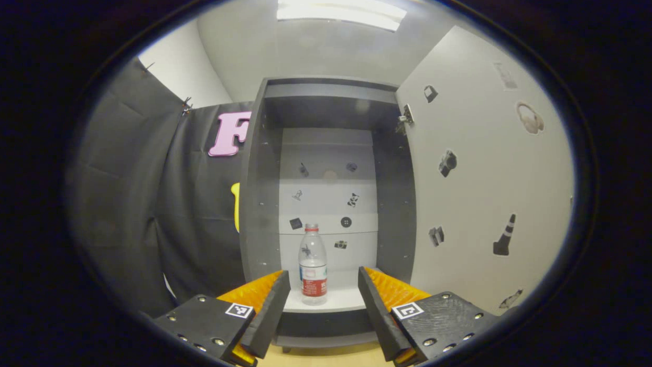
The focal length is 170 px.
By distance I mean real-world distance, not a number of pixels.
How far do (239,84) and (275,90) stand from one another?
2.331 m

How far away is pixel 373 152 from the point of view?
67.8 centimetres

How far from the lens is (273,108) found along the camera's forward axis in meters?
0.459

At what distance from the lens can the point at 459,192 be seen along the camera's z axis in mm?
208

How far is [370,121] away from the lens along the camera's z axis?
0.588 m

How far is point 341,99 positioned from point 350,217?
45.9 cm

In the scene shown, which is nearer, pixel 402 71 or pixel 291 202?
pixel 291 202

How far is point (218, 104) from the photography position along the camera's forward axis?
5.850 feet

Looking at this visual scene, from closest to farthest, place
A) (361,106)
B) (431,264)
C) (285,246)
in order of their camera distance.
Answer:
(431,264) < (361,106) < (285,246)

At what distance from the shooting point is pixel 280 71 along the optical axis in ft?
5.579

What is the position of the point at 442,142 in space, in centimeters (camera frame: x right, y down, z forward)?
(21.6, -8.8, 24.7)

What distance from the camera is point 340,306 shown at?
0.305 m

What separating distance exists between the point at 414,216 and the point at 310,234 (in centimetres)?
25.5

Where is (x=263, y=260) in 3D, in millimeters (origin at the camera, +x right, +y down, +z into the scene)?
(-155, 216, 354)

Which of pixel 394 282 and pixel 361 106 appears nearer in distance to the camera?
pixel 394 282

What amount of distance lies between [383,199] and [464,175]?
38.0 cm

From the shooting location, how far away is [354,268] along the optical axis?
0.566 metres

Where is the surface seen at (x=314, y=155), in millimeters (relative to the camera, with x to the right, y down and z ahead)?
(-47, -125, 661)

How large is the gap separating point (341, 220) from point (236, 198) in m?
0.531

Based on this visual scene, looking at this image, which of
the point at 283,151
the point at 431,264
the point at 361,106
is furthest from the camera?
the point at 283,151

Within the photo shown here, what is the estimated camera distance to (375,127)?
0.638 meters

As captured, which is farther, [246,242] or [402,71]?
[402,71]

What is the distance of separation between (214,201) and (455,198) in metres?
0.947
